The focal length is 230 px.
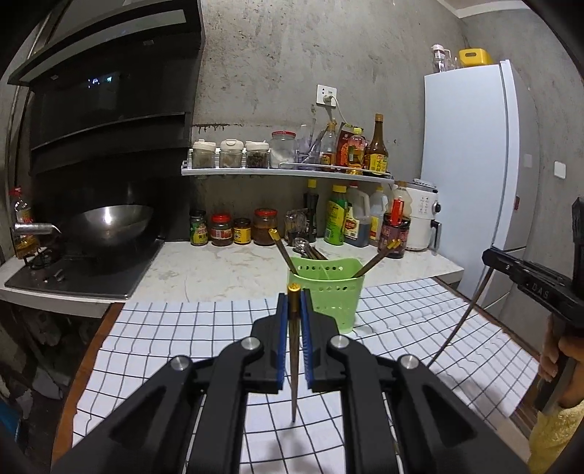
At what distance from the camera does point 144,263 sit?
605 millimetres

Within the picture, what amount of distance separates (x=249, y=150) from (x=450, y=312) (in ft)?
2.60

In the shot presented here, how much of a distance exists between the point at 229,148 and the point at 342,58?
2.154 feet

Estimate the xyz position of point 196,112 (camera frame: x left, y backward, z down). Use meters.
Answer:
(0.353, -0.678, -0.496)

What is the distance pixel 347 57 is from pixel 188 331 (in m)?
1.14

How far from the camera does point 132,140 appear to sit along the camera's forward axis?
1.979 feet

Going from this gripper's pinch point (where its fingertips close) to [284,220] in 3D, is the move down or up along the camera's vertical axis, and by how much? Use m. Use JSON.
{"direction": "up", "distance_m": 0.132}

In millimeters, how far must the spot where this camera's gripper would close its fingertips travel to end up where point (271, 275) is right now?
518

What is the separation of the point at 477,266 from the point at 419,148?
0.65 meters

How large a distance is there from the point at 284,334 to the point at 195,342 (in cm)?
34.6

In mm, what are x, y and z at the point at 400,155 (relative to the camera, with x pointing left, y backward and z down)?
(-533, -945, -440)

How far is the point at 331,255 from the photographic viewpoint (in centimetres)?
81.7

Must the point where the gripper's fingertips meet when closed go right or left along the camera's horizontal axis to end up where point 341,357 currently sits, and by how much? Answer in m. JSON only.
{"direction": "right", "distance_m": 0.018}

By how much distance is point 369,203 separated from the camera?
899mm

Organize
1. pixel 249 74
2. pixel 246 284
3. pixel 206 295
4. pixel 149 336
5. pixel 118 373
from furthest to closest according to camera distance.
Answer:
pixel 249 74 > pixel 246 284 > pixel 206 295 > pixel 149 336 > pixel 118 373

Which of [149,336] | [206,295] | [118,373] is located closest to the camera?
[118,373]

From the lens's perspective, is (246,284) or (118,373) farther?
(246,284)

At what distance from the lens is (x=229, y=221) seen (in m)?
0.81

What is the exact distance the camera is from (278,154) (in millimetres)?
736

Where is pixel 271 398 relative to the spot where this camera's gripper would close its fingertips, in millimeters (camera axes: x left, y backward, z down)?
(29, -142, 188)

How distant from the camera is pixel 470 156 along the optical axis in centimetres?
67.5

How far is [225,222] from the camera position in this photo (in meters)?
0.80

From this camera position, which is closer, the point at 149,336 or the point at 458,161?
the point at 149,336

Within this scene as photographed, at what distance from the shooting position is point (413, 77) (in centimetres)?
79.3

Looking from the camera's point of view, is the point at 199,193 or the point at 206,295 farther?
the point at 199,193

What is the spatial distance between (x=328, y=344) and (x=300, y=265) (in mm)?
366

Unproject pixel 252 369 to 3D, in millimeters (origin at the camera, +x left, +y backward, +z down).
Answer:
(14, -69, 43)
